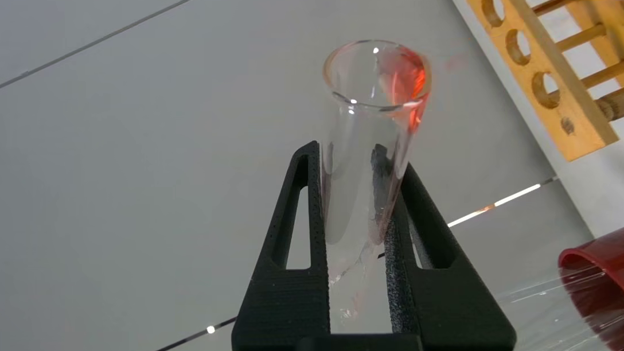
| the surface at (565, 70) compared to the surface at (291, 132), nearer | the surface at (565, 70) |
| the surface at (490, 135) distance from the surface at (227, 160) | 31 cm |
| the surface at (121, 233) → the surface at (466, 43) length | 48 cm |
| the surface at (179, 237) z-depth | 45 cm |
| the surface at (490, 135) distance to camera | 41 cm |
